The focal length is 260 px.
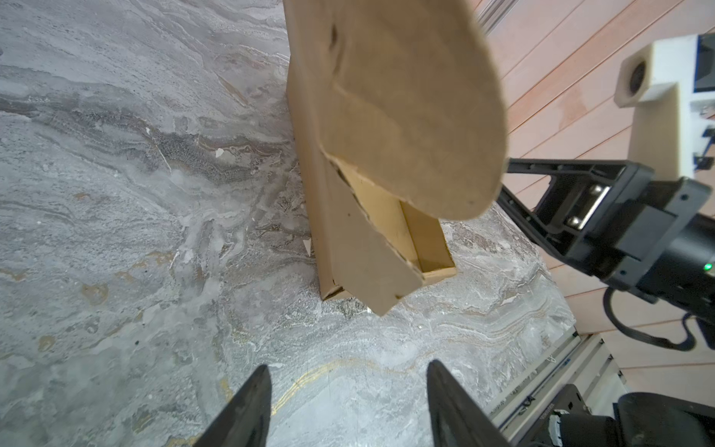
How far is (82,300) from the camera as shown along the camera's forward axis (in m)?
0.168

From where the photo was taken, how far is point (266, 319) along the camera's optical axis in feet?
0.739

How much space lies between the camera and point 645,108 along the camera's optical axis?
180mm

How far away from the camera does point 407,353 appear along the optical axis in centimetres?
28.9

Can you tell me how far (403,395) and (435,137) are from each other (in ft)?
0.926

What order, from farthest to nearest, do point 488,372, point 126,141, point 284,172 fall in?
point 488,372 → point 284,172 → point 126,141

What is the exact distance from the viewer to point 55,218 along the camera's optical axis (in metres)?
0.179

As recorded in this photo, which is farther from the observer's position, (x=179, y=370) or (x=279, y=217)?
(x=279, y=217)

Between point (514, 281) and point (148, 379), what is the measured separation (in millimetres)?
525

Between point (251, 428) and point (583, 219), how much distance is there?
208 mm

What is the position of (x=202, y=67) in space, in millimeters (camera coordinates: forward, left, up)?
(307, 188, 175)

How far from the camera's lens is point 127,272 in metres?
0.187

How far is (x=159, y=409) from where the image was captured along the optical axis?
166mm

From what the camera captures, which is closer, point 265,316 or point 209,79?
point 265,316

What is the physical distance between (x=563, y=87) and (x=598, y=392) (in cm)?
57.9

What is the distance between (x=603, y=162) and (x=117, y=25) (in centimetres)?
45.5

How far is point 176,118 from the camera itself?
0.261m

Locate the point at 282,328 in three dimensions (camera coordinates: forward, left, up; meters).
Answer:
(0.229, 0.069, -0.089)

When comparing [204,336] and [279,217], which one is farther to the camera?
[279,217]

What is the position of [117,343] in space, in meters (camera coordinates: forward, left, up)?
(0.168, 0.165, -0.077)

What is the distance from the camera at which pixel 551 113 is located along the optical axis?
0.618m

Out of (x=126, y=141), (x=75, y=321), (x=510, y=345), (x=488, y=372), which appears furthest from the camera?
(x=510, y=345)

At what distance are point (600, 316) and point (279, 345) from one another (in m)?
0.684
